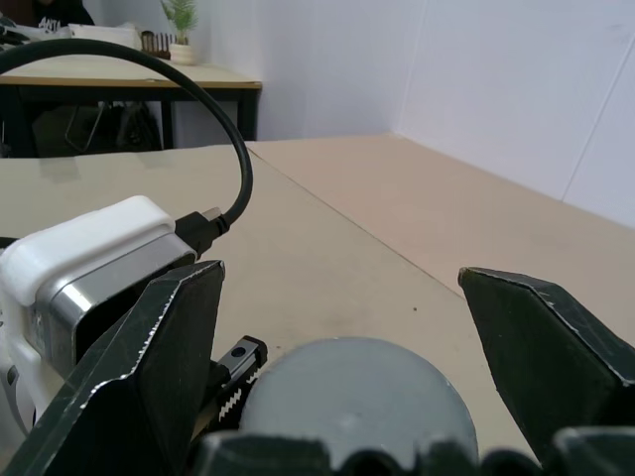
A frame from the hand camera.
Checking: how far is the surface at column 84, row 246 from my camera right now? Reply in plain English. The surface at column 84, row 246 appears at a camera distance of 105 millimetres.
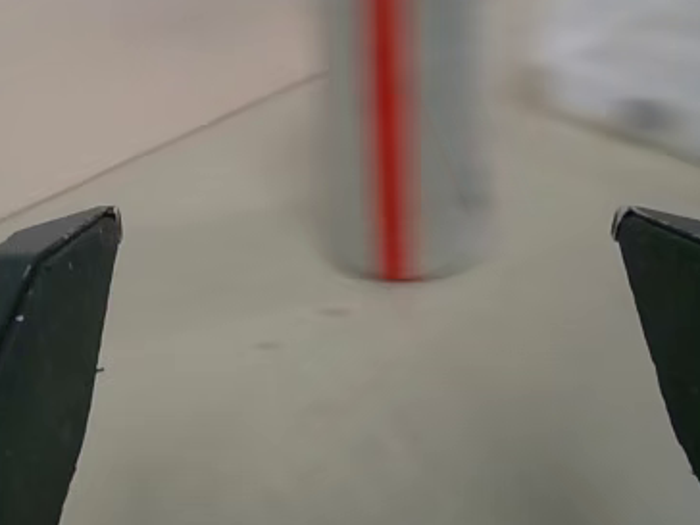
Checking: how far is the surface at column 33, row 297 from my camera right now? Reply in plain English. The surface at column 33, row 297 appears at a camera distance of 70 millimetres.
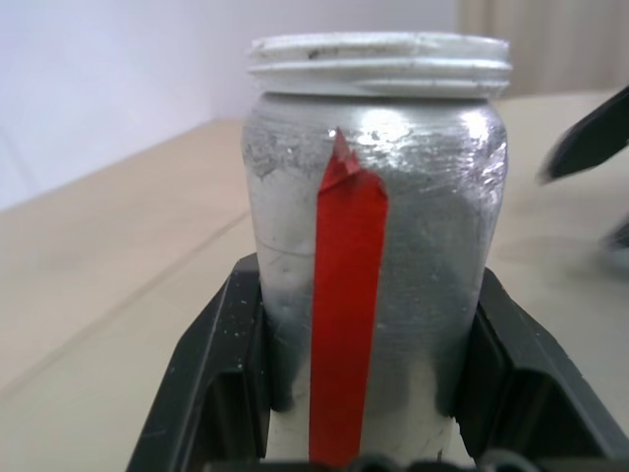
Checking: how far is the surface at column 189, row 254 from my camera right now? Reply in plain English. The surface at column 189, row 254 appears at a camera distance of 316 millimetres.
